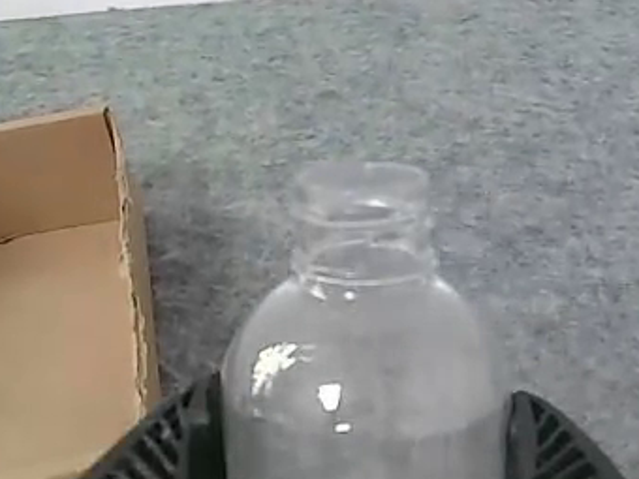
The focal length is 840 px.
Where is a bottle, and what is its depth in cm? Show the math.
Position in the image: (365, 406)
Edges: (227, 427), (503, 423)
Span in pixels = √((503 - 227)² + (427 - 423)²) = 276 px
Physical span ≈ 4.0 cm
Distance = focal length · physical span / span in pixels = 840 · 4.0 / 276 = 12.2 cm
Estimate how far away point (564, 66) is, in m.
0.411
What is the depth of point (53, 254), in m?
0.333
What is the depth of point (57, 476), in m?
0.213
